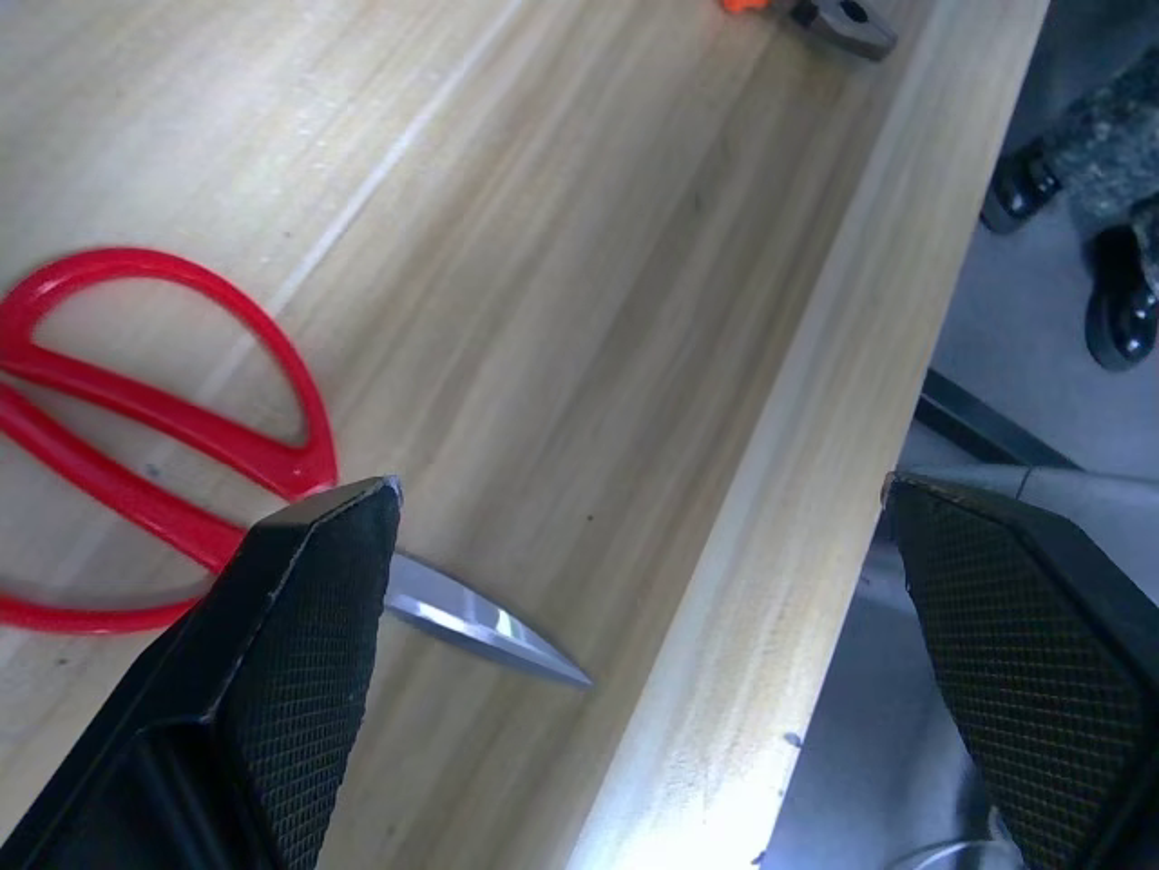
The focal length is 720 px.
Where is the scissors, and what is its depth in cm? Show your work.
Location: (424, 597)
Opposite edges: (152, 427), (219, 278)
Size in pixels = sqrt((219 - 152)^2 + (427 - 278)^2) = 163 px
Actual size: about 4.0 cm
Depth = focal length * actual size / size in pixels = 720 * 4.0 / 163 = 17.7 cm
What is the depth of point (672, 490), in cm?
21.2
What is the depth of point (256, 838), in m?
0.062
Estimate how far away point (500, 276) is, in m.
0.210
